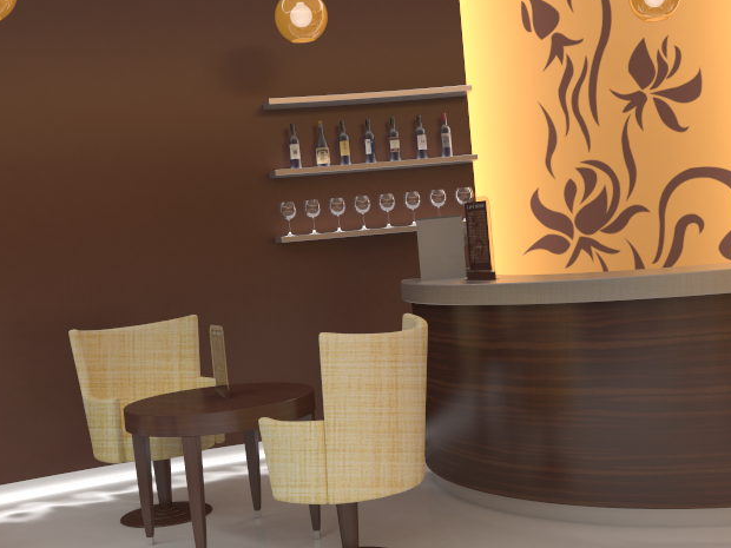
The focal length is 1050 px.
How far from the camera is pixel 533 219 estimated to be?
7692 millimetres

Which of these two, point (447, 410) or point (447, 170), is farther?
point (447, 170)

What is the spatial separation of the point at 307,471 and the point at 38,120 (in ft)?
10.8

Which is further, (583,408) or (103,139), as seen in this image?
(103,139)

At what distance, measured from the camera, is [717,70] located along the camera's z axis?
744 cm

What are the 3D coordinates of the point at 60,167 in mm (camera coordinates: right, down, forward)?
(-1841, -641, 6315)

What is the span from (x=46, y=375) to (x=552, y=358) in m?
3.18

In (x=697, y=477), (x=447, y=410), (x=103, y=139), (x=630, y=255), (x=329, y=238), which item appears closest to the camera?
(x=697, y=477)

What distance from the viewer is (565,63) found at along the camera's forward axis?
760 centimetres

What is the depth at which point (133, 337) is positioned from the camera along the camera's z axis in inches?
227

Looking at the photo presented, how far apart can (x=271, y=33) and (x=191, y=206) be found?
1244 millimetres

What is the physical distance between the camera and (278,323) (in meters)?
6.81

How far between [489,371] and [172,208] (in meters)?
2.61

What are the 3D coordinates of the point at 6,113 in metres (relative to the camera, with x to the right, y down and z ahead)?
(-2.12, -0.95, 6.17)

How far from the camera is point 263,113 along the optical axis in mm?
6772

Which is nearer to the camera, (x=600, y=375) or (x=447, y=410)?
(x=600, y=375)

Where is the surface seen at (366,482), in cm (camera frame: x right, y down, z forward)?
(0, 80, 402)

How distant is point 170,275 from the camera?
659cm

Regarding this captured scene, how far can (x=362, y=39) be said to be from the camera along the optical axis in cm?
689

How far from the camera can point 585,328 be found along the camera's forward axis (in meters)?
4.57

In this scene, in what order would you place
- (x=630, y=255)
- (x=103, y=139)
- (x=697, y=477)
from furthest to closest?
(x=630, y=255), (x=103, y=139), (x=697, y=477)

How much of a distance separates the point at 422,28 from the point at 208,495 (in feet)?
10.9

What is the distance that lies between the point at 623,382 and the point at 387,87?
3099 millimetres
